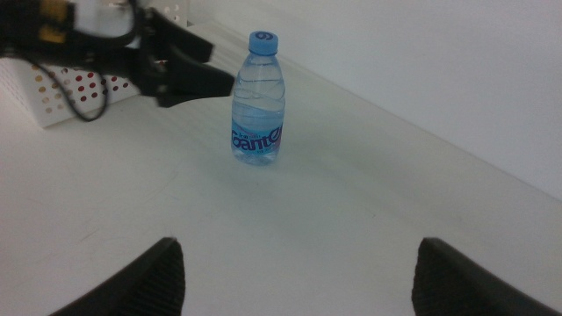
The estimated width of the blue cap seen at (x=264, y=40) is 3.0 cm.
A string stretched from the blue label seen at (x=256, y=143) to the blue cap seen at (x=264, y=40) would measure 13.1 cm.
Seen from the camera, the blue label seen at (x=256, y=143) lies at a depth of 49.2 cm.
